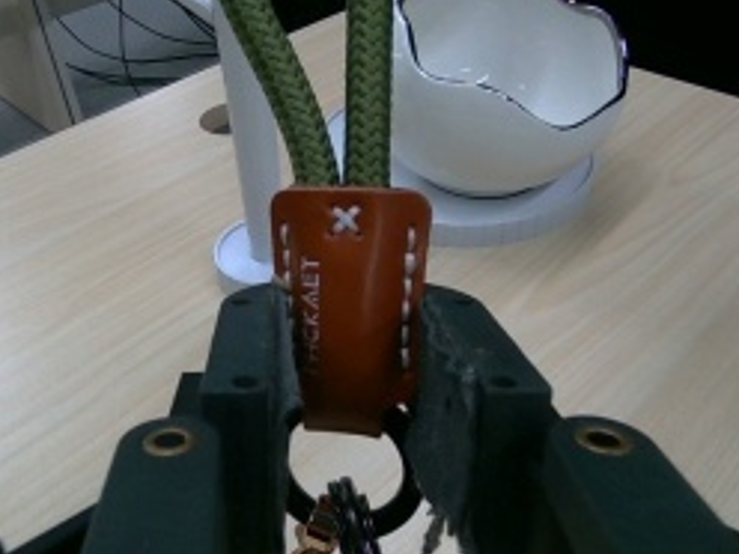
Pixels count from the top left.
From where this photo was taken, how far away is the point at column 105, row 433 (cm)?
Roughly 26.9 centimeters.
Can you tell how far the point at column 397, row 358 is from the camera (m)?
That's 0.095 meters.
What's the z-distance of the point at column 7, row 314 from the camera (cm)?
I'd estimate 32.5 centimeters.
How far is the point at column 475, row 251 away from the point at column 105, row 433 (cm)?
Just about 21.1 centimeters.
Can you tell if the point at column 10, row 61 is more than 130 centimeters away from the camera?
yes
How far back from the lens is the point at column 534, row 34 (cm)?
It's about 39.5 centimeters away.
